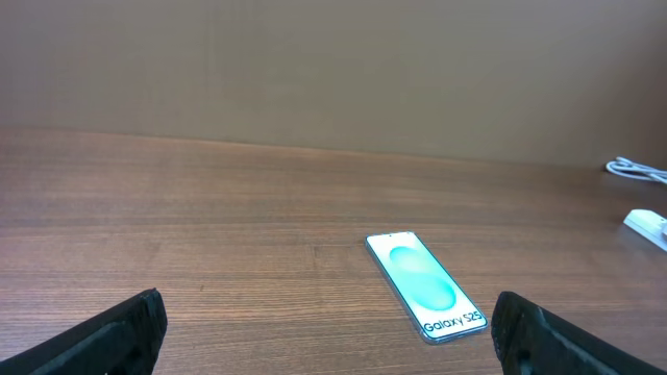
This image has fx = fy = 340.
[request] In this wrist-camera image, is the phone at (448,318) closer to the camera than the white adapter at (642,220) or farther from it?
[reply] closer
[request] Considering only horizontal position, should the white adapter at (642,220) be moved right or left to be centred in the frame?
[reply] left
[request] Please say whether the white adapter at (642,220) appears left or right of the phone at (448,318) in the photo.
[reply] right
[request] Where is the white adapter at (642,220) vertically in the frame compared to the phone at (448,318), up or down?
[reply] up
